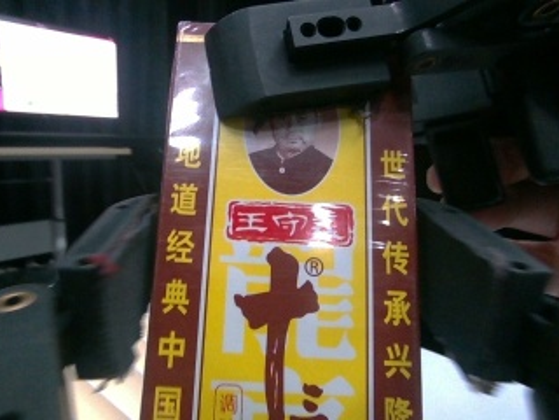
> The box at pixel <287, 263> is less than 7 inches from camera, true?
Yes.
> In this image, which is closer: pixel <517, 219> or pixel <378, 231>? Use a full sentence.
The nearer to the camera, of pixel <517, 219> and pixel <378, 231>, is pixel <378, 231>.
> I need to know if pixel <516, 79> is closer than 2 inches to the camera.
No.
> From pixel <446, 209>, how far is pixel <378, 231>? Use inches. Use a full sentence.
The distance from pixel <446, 209> to pixel <378, 231> is 0.7 inches.
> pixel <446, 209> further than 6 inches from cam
No.
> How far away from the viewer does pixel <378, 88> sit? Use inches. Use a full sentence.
In this image, the depth of pixel <378, 88> is roughly 3.2 inches.
